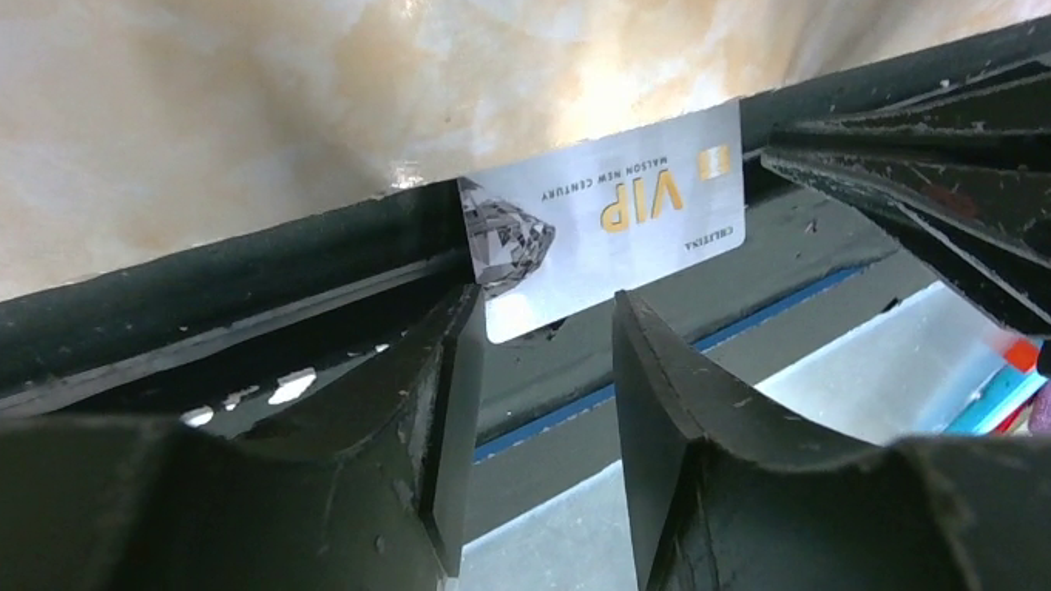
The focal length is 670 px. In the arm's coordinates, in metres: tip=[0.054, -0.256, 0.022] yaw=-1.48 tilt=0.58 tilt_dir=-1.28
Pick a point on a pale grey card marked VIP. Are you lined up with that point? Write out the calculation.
Pale grey card marked VIP: pixel (598, 216)
Where the gripper would land: (509, 265)
Gap right in the picture ≈ 0.026 m
Gap up in the picture ≈ 0.002 m
Picture right, in the arm's axes = (cos(yaw), sin(yaw)) = (cos(-1.48), sin(-1.48)) = (0.091, -0.996)
Picture up, in the arm's axes = (-sin(yaw), cos(yaw)) = (0.996, 0.091)
Move = gap right × picture right + gap up × picture up = 0.026 × (0.091, -0.996) + 0.002 × (0.996, 0.091) = (0.004, -0.026) m
Target = tip + move = (0.054, -0.256) + (0.004, -0.026) = (0.058, -0.282) m
Length of the move = √(0.004² + (-0.026)²) = 0.026 m
Lined up (within 0.02 m)? 0.026 ≥ 0.02, so no
